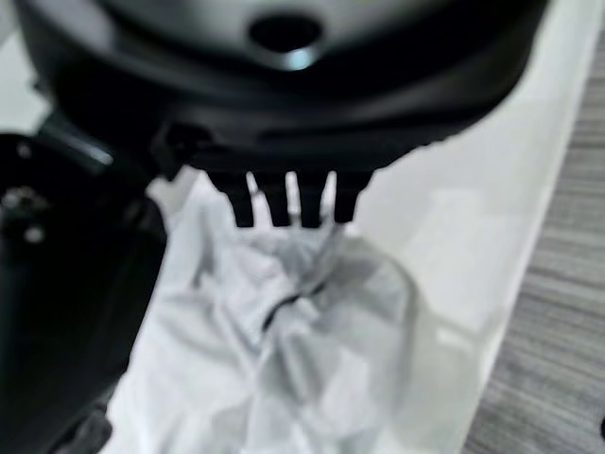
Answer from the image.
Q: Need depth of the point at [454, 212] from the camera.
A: 23.6 centimeters, roughly.
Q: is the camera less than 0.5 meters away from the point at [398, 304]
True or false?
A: True
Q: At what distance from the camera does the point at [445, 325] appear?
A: Roughly 22.1 centimeters from the viewpoint.
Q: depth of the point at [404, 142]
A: Maybe 6.6 centimeters.
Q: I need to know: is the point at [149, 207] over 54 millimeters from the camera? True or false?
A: True
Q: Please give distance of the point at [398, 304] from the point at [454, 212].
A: I get 8.9 centimeters.
